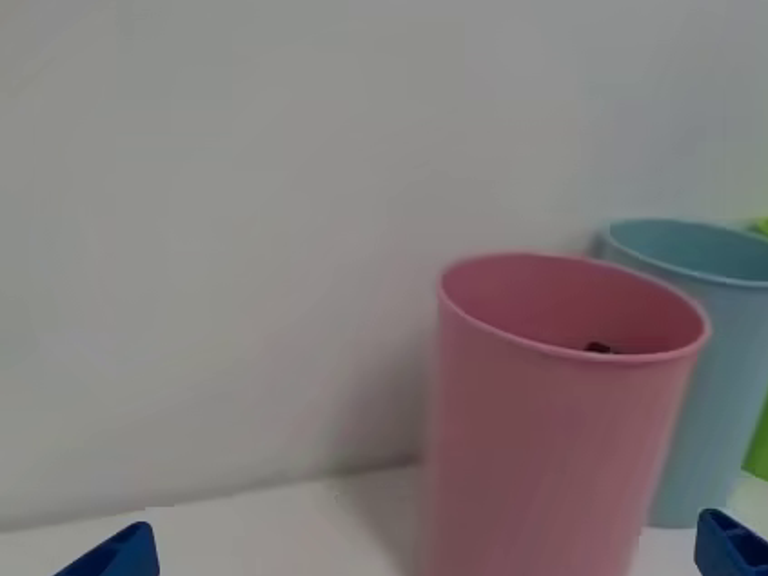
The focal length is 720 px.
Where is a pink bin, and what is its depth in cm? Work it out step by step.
Position in the image: (543, 475)
Edges: (429, 447), (661, 465)
Size in pixels = sqrt((661 - 429)^2 + (465 - 447)^2) = 233 px
Real size: about 14.0 cm
Distance = focal length * real size / size in pixels = 720 * 14.0 / 233 = 43.3 cm
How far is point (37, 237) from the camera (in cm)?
45.3
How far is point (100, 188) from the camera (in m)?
0.454
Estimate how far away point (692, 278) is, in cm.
50.0
